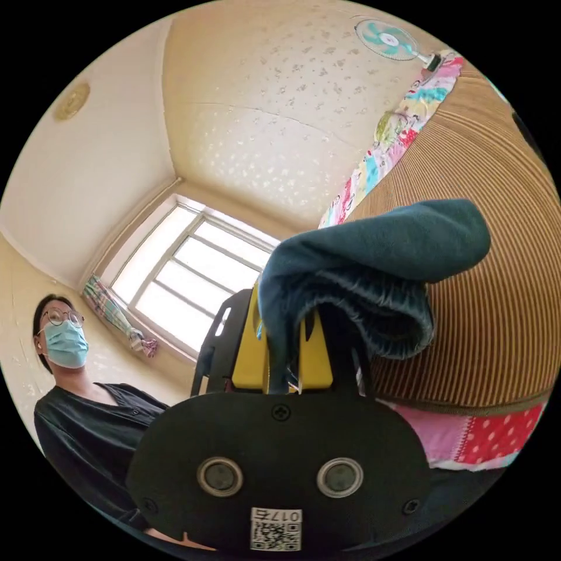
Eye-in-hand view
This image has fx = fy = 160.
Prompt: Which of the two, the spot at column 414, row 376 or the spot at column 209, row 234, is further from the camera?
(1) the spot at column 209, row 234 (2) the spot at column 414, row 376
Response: (1) the spot at column 209, row 234

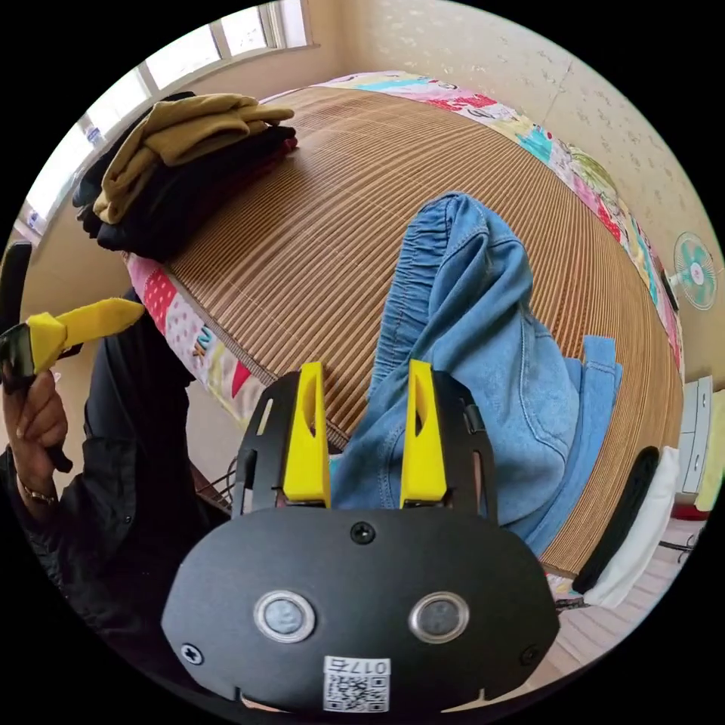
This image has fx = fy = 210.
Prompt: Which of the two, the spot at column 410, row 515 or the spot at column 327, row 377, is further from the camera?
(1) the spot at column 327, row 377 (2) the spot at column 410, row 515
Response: (1) the spot at column 327, row 377

